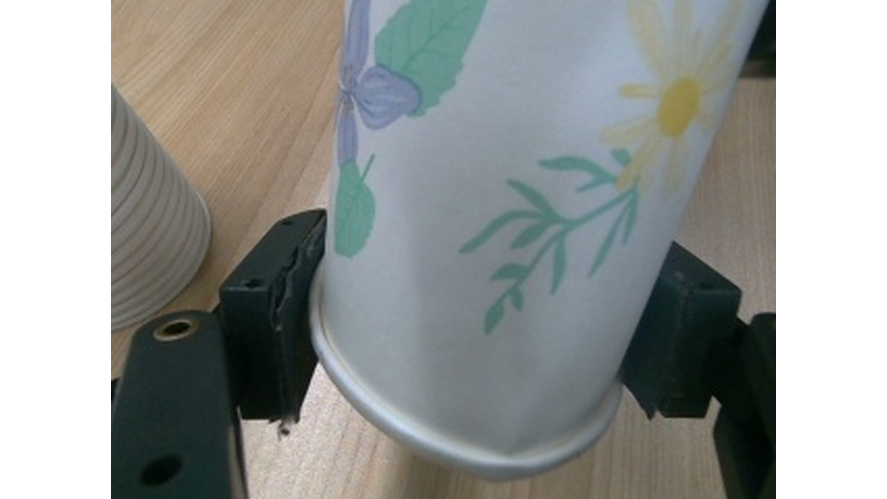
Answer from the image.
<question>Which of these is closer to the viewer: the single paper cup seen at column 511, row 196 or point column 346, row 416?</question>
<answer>The single paper cup seen at column 511, row 196.</answer>
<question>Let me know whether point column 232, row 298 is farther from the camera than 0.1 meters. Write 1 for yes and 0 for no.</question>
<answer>0</answer>
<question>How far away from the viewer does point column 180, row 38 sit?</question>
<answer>0.238 meters.</answer>
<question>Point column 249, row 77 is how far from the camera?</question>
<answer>0.224 meters.</answer>
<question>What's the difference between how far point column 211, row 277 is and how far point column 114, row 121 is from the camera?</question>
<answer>0.044 meters.</answer>
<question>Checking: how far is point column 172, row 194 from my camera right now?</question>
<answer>0.152 meters.</answer>
